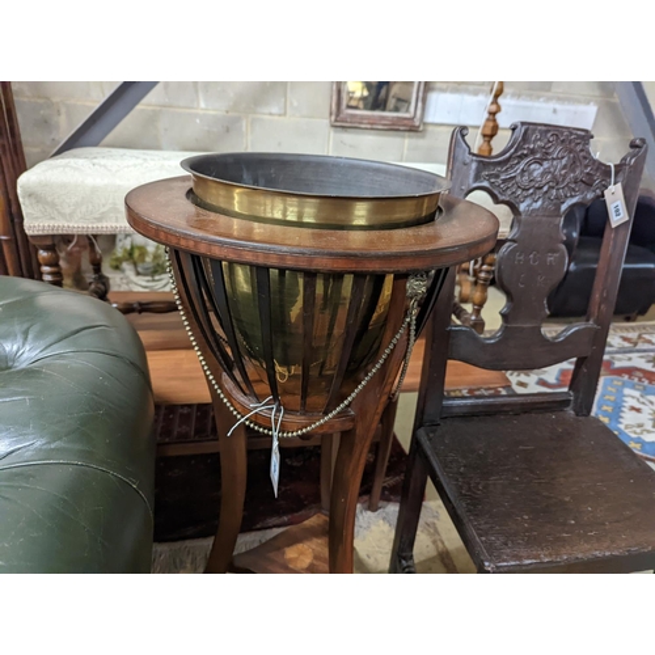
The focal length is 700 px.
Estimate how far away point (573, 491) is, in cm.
89.2
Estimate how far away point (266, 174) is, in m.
0.906
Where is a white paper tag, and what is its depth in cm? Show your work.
Pixel: (275, 464)
Edges: (275, 434), (275, 497)
Size in pixels = 497 − 434 = 63 px
Real size ≈ 7.5 cm
Depth = focal length × real size / size in pixels = 700 × 7.5 / 63 = 83.3 cm
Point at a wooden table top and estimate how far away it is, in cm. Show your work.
Pixel: (304, 241)
Edges: (129, 220), (490, 249)
Size in pixels = √((490 − 129)² + (249 − 220)²) = 362 px
Real size ≈ 34.1 cm
Depth = focal length × real size / size in pixels = 700 × 34.1 / 362 = 65.9 cm
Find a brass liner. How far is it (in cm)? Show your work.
Pixel: (311, 203)
Edges: (193, 182), (436, 201)
Size in pixels = √((436 − 193)² + (201 − 182)²) = 244 px
Real size ≈ 24.3 cm
Depth = focal length × real size / size in pixels = 700 × 24.3 / 244 = 69.7 cm
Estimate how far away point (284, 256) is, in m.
0.624
